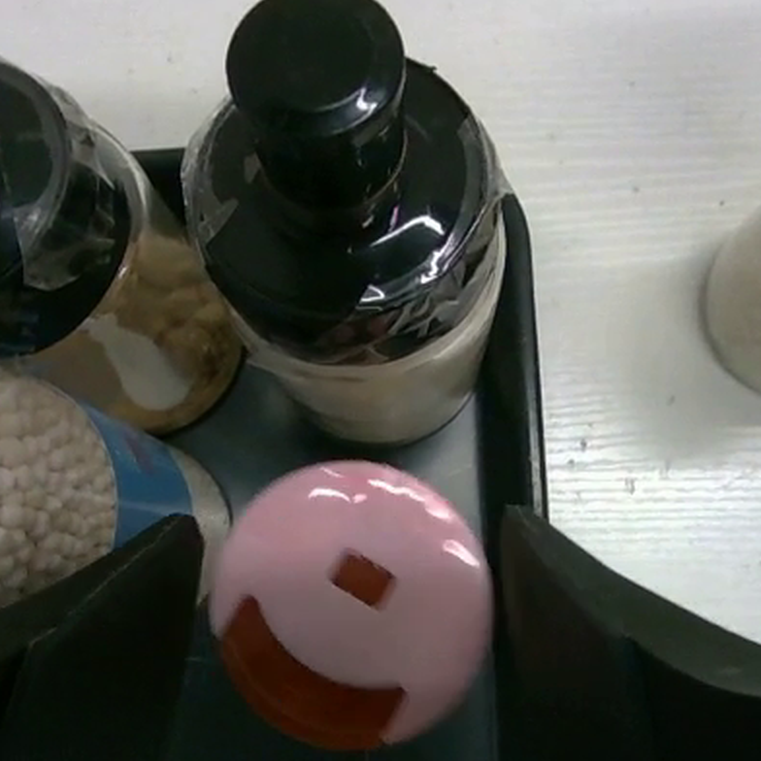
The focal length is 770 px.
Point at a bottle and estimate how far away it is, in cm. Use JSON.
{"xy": [346, 185], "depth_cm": 11.8}
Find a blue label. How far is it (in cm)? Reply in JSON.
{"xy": [152, 490], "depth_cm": 17.3}
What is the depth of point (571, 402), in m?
0.237
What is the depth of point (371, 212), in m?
0.127
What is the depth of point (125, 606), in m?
0.107
